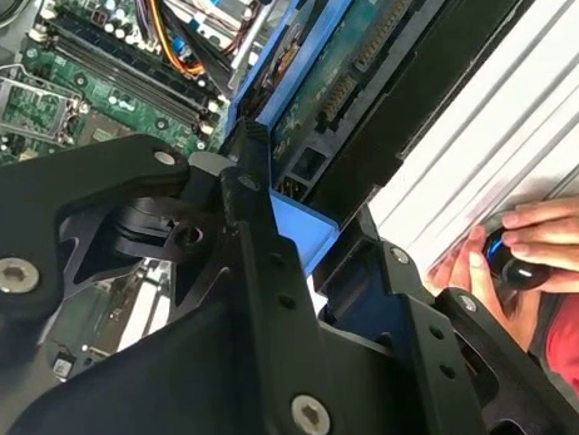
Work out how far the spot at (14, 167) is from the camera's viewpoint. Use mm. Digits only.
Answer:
81
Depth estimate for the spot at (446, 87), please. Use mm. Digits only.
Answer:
107
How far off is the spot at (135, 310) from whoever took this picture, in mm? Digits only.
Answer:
479
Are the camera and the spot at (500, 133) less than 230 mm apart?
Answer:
no
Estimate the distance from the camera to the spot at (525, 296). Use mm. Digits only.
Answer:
502
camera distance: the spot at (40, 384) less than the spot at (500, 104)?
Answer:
yes
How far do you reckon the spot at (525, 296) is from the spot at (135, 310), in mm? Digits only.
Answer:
382
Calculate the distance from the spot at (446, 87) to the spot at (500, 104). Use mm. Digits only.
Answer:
372
